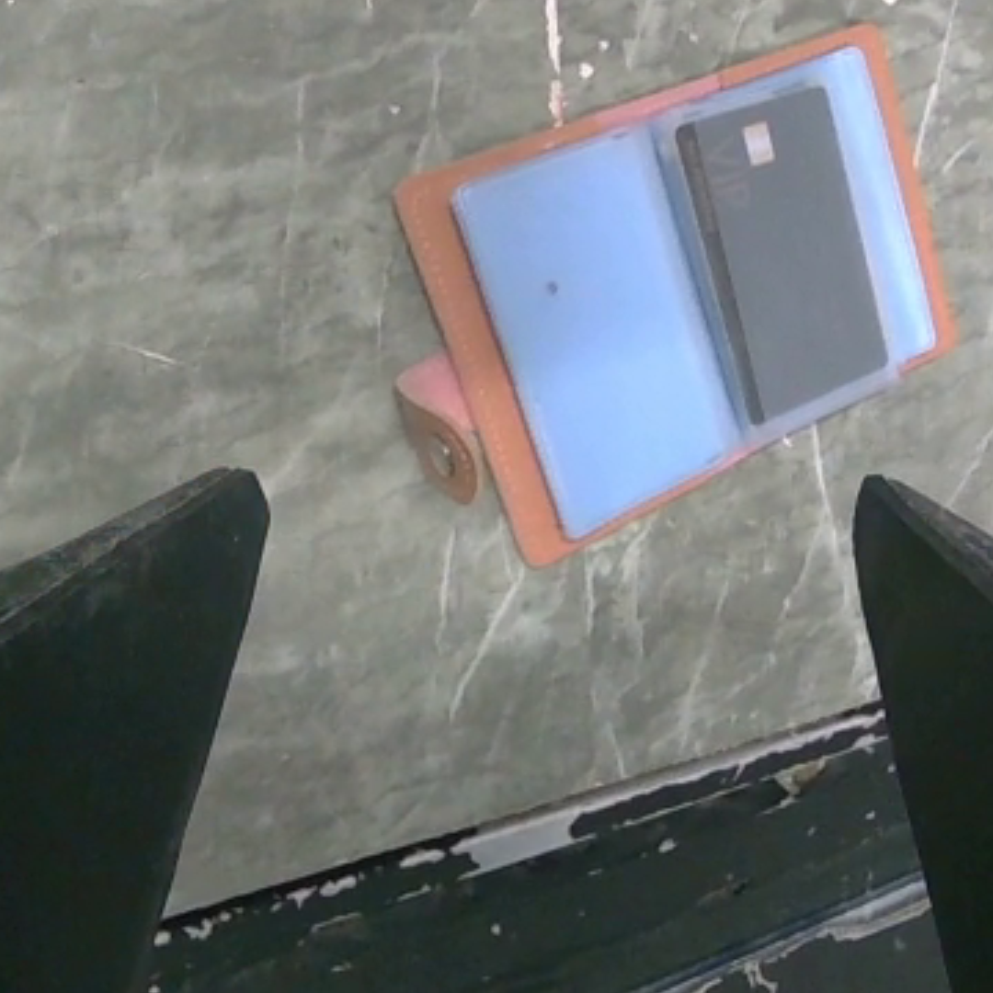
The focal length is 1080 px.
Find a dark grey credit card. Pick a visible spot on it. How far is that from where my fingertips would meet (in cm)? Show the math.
Where the fingertips would meet: pixel (607, 507), depth ≈ 14.9 cm
Dark grey credit card: pixel (781, 255), depth ≈ 30.4 cm
Forward = object depth - fingertip depth = 30.4 - 14.9 = 15.5 cm
Right of the fingertips ≈ 5.0 cm
Down from the fingertips ≈ -5.1 cm
Total distance = √(forward² + right² + down²) = √(15.5² + 5.0² + (-5.1)²) = 17.1 cm
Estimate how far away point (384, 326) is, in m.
0.260
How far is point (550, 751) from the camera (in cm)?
28.9
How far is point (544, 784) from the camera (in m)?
0.289
